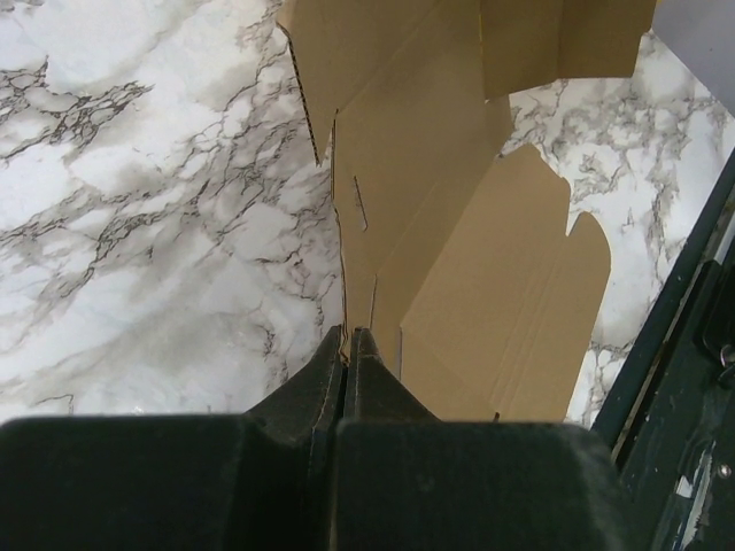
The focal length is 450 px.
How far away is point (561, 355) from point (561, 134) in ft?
0.716

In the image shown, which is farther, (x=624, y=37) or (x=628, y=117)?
(x=628, y=117)

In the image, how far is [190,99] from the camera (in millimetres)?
294

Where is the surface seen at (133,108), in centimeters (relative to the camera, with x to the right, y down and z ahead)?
(-14.8, -10.8, 27.8)

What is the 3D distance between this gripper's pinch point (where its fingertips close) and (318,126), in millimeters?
81

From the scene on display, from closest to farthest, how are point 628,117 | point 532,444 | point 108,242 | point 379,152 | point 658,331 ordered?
point 532,444 → point 379,152 → point 108,242 → point 658,331 → point 628,117

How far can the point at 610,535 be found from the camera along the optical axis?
28 mm

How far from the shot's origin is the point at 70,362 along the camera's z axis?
22.3 centimetres

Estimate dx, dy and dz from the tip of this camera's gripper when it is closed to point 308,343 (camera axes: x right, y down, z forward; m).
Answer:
(-0.031, 0.019, 0.121)

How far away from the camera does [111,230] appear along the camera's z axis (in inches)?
9.85

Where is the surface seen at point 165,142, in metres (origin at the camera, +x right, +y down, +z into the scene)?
(-0.128, -0.086, 0.279)

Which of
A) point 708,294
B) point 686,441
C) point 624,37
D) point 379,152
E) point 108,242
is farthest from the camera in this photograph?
point 708,294

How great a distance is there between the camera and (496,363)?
0.299 metres

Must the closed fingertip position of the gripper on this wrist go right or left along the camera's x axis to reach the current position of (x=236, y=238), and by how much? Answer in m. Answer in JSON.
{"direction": "left", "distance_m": 0.076}

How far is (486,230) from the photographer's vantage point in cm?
33.0

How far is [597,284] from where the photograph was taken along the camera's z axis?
371mm

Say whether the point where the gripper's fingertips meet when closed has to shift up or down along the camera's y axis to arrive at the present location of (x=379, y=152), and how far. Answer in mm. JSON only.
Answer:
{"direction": "up", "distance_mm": 82}

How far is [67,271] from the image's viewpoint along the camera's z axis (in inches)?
9.27

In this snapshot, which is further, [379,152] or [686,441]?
[686,441]

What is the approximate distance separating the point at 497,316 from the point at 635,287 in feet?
0.546

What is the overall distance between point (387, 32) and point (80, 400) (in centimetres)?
23.0

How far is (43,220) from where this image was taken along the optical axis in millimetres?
239

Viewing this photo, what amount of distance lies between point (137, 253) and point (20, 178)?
0.072 metres

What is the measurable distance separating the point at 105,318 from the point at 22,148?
10.9cm

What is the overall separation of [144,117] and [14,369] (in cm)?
16.1

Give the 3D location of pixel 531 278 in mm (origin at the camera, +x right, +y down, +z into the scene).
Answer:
(120, -2, 335)

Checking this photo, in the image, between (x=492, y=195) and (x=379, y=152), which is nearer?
(x=379, y=152)
